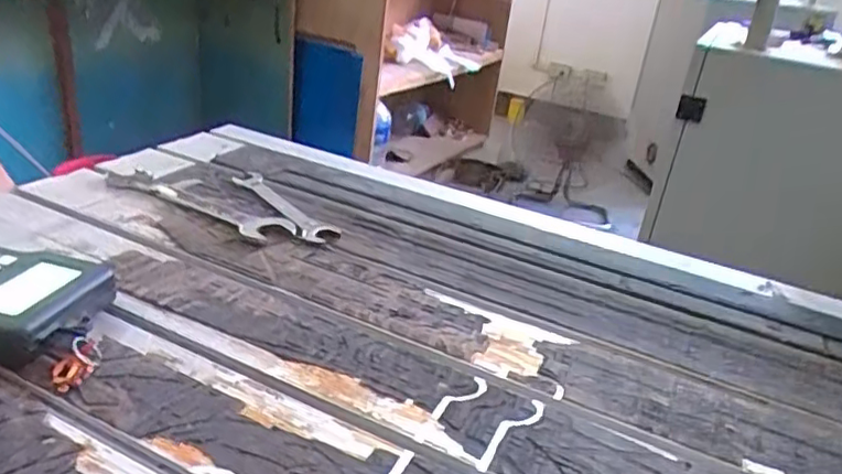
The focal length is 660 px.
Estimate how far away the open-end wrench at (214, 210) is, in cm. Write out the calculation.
Edge pixels: (130, 174), (295, 236)
Actual size across the view: about 19.7 cm
Apparent size = sqrt((295 - 130)^2 + (236 - 174)^2) = 176 px
Depth = focal length * actual size / apparent size = 660 * 19.7 / 176 = 73.9 cm
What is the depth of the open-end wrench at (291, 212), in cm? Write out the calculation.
Edge pixels: (232, 177), (326, 241)
Actual size across the view: about 13.1 cm
Apparent size = sqrt((326 - 232)^2 + (241 - 177)^2) = 114 px
Depth = focal length * actual size / apparent size = 660 * 13.1 / 114 = 75.8 cm
